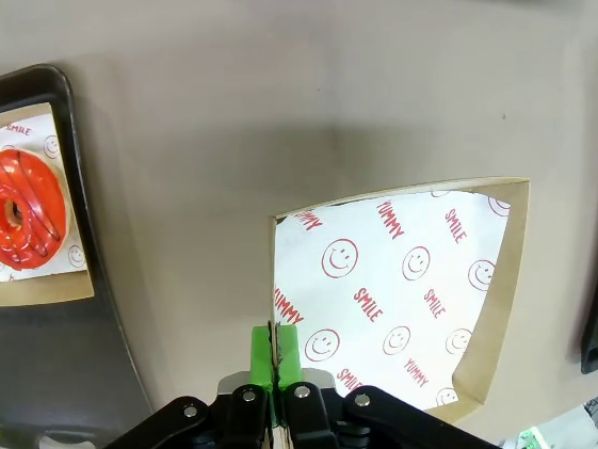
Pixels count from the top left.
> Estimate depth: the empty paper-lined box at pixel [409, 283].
0.173 meters.
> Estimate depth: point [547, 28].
0.276 meters.
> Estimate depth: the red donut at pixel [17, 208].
0.235 meters.
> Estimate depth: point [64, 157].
0.239 meters.
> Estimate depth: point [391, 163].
0.296 meters.
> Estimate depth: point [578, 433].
0.530 meters.
